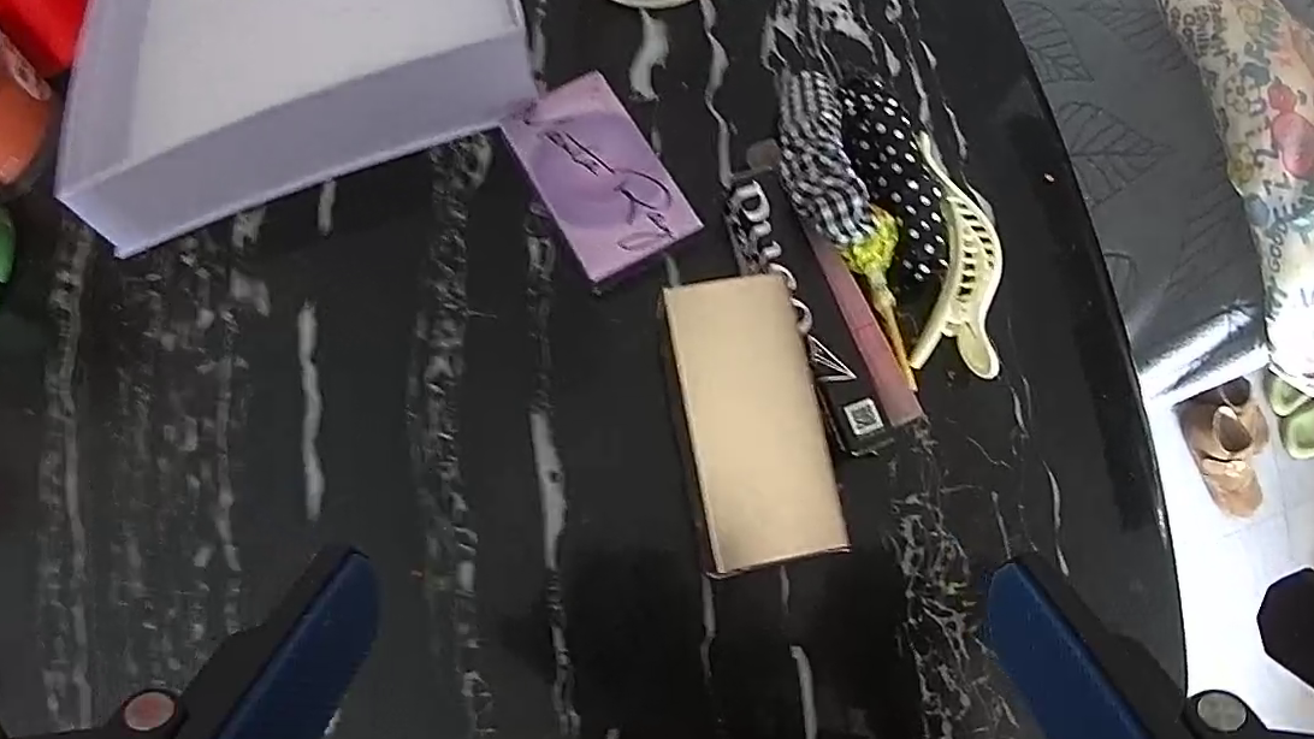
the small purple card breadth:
51 millimeters.
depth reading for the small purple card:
295 millimeters.
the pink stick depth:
285 millimeters.
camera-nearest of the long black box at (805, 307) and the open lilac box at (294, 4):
The long black box.
